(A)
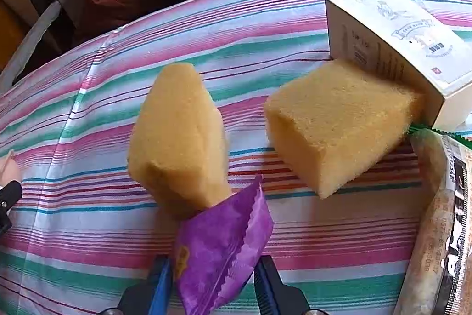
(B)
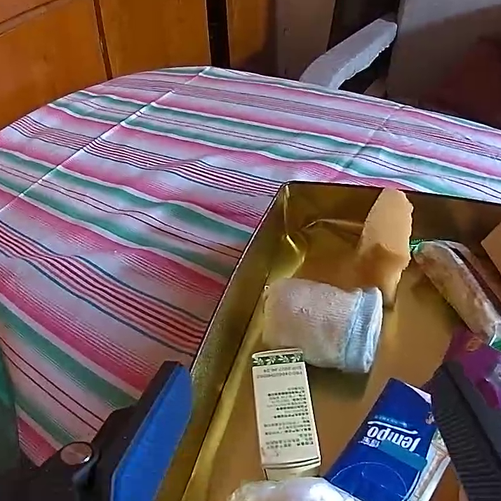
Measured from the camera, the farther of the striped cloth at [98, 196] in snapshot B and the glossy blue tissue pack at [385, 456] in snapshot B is the striped cloth.
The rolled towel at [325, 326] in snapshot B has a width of 7.1 cm.
